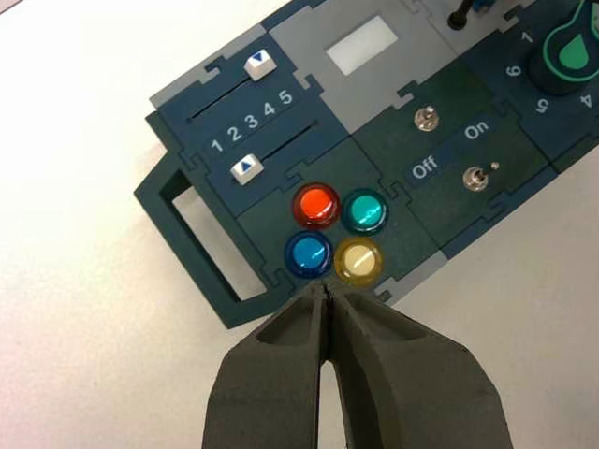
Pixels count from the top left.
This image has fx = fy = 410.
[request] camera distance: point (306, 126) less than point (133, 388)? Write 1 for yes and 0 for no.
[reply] 1
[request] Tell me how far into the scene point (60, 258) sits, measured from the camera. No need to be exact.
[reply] 14 inches or so.
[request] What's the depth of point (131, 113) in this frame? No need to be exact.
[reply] It's about 14 inches away.
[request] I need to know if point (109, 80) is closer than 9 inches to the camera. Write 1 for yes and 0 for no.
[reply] 0
